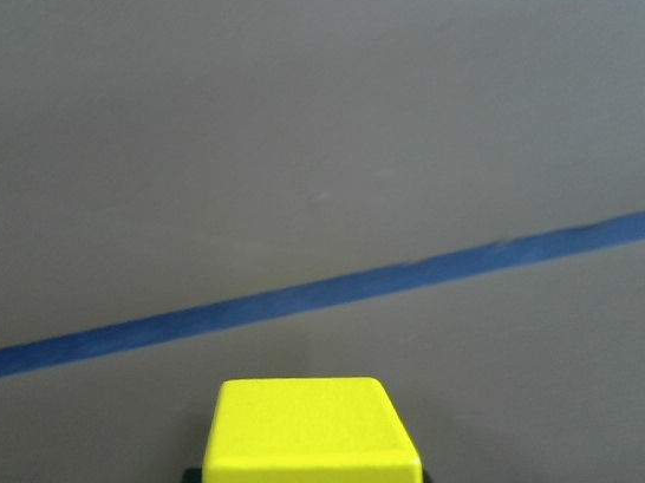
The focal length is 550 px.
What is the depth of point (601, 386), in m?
0.20
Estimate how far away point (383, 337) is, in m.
0.19
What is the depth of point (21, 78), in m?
0.19
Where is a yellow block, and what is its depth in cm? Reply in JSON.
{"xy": [281, 430], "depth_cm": 13.4}
